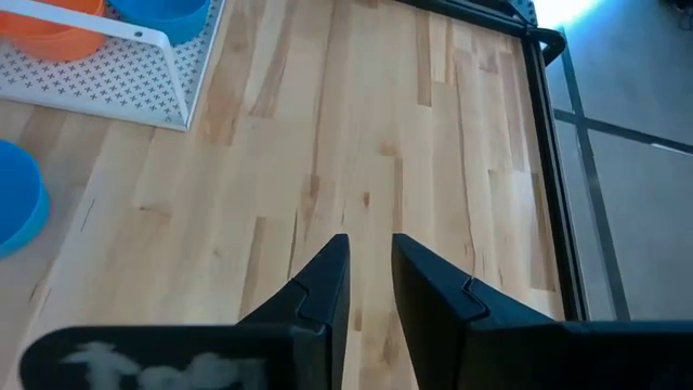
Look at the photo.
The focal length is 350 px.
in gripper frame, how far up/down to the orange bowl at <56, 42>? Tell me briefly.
Shift 7.5 cm up.

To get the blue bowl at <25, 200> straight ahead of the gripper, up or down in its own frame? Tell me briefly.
Move the gripper down.

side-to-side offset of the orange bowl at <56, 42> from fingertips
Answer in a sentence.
The side offset from the fingertips to the orange bowl at <56, 42> works out to 31.3 cm left.

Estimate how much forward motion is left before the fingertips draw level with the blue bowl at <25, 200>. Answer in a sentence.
Moving straight along its axis, the tool tip reaches the level of the blue bowl at <25, 200> after 19.3 cm.

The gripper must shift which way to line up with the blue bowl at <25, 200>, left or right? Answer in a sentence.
To grasp the blue bowl at <25, 200>, the jaws have to slide left.

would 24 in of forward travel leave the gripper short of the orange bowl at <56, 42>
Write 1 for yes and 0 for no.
0

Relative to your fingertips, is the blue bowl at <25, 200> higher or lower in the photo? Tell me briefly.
In the photo, the blue bowl at <25, 200> appears higher than the fingertips.

